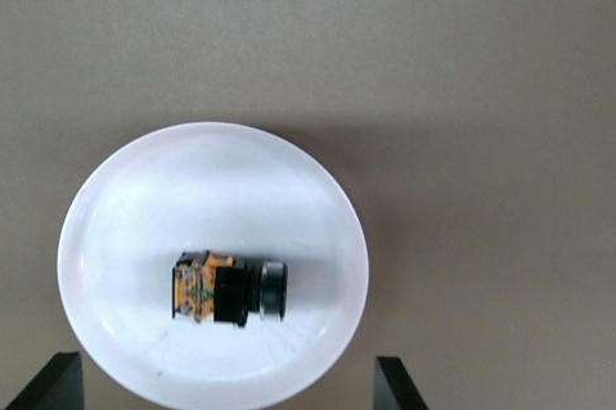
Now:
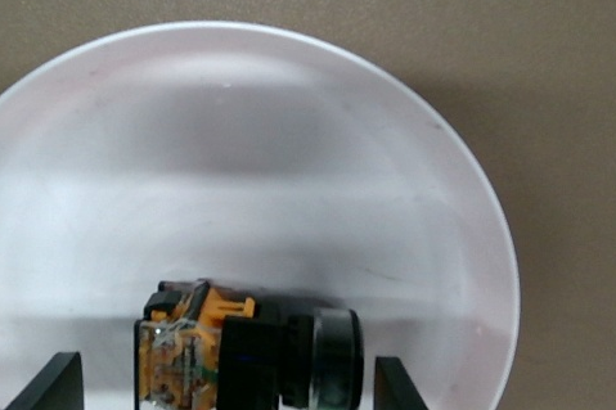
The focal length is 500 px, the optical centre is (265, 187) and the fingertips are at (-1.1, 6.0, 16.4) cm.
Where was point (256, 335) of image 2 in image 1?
[233, 275]
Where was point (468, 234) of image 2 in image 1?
[344, 224]
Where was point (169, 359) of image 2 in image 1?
[189, 286]
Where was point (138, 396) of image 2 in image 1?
[174, 305]
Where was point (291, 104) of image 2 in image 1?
[249, 157]
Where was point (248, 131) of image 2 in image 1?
[227, 171]
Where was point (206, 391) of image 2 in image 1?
[208, 303]
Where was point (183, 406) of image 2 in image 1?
[197, 312]
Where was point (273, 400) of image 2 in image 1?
[242, 307]
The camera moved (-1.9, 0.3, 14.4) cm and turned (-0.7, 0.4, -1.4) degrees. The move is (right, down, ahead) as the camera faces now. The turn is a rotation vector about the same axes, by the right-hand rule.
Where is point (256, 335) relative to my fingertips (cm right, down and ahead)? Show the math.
In image 1: (233, 275)
Lens distortion: small
With the camera's turn undone = (233, 275) rotated by (0.7, -0.4, 1.4) degrees = (228, 268)
Shift in y = 268 - 335 = -67 px
Pixels from centre = 268 - 187 = 81 px
Depth = (focal length × move down - pixels from centre × move ahead) / shift = (500 × 0.3 - 81 × 14.4) / (-67) = (150 - 1166.4) / (-67) = -1016.4 / (-67) = 15.2 cm
Right of the camera = (x - centre x) × depth / focal length = (256 - 265) × 15.2 / 500 = -0.3 cm
Down from the camera = (y - centre y) × depth / focal length = (335 - 187) × 15.2 / 500 = 4.5 cm
Offset = (right, down, depth) - fingertips = (-0.3, 4.5, 15.2) - (-1.1, 6.0, 16.4) = (0.8, -1.5, -1.2) cm
Between the fingers? maybe
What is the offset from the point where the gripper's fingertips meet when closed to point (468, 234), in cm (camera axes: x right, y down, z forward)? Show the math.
In image 1: (344, 224)
Lens distortion: small
With the camera's turn undone = (344, 224) rotated by (0.7, -0.4, 1.4) degrees = (340, 220)
Shift in x = 340 - 468 = -128 px
Pixels from centre = 340 - 265 = 75 px
Depth = (focal length × move right - pixels from centre × move ahead) / shift = (500 × (-1.9) - 75 × 14.4) / (-128) = (-950 - 1080) / (-128) = -2030 / (-128) = 15.9 cm
Right of the camera = (x - centre x) × depth / focal length = (468 - 265) × 15.9 / 500 = 6.5 cm
Down from the camera = (y - centre y) × depth / focal length = (234 - 187) × 15.9 / 500 = 1.5 cm
Offset = (right, down, depth) - fingertips = (6.5, 1.5, 15.9) - (-1.1, 6.0, 16.4) = (7.6, -4.5, -0.5) cm
Between the fingers? no
